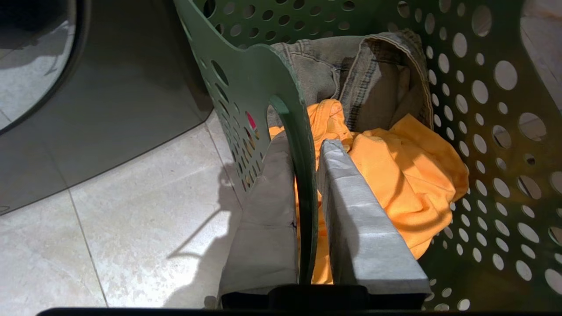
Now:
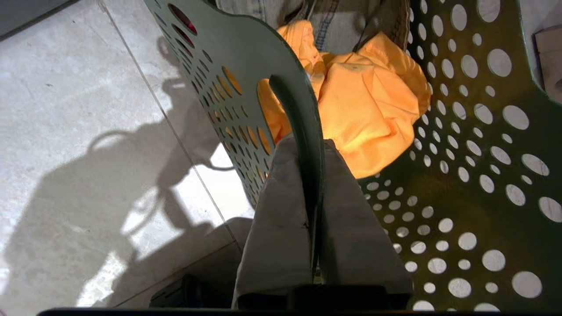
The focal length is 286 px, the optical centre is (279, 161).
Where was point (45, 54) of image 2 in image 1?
[173, 154]
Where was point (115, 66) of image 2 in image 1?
[208, 160]
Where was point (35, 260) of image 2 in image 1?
[141, 283]
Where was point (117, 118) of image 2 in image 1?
[205, 190]
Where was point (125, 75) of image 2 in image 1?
[213, 165]
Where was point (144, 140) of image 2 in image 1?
[219, 205]
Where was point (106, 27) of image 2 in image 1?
[207, 139]
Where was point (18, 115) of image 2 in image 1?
[153, 187]
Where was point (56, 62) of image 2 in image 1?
[178, 158]
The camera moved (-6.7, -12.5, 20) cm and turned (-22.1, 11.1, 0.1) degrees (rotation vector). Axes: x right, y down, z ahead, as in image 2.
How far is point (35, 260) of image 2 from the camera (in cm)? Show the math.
In image 1: (141, 283)
Lens distortion: small
With the camera's turn undone = (141, 283) rotated by (22.1, -11.1, -0.1) degrees = (81, 173)
Disparity in y = 173 - 260 = -87 px
Pixels from centre = 173 - 161 = 12 px
Depth = (focal length × move down - pixels from centre × move ahead) / disparity = (286 × (-12.5) - 12 × 20) / (-87) = (-3575 - 240) / (-87) = -3815 / (-87) = 43.9 cm
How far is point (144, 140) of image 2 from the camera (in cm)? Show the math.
In image 1: (219, 205)
Lens distortion: small
With the camera's turn undone = (219, 205) rotated by (22.1, -11.1, -0.1) degrees = (156, 92)
Disparity in y = 92 - 140 = -48 px
Pixels from centre = 92 - 161 = -69 px
Depth = (focal length × move down - pixels from centre × move ahead) / disparity = (286 × (-12.5) - (-69) × 20) / (-48) = (-3575 - (-1380)) / (-48) = -2195 / (-48) = 45.7 cm
